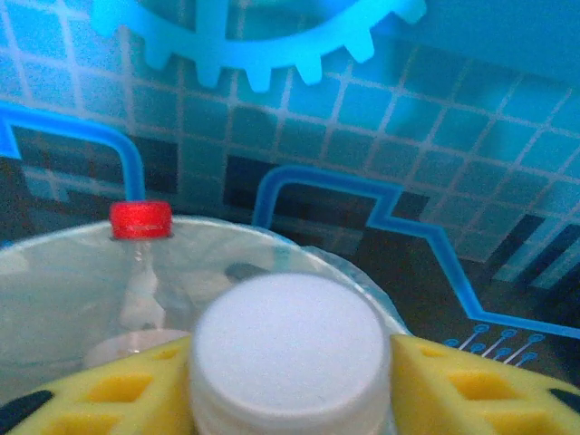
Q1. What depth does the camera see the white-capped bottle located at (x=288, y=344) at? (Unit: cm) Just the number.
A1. 7.0

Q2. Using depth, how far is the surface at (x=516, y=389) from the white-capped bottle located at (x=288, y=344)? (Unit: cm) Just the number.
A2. 4.2

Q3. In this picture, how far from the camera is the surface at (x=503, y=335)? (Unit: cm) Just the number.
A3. 43.3

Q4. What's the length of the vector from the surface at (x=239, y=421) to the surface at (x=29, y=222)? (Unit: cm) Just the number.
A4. 37.9

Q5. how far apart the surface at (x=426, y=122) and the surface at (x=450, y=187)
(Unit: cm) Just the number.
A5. 6.6

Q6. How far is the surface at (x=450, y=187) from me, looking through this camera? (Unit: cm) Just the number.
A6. 29.6

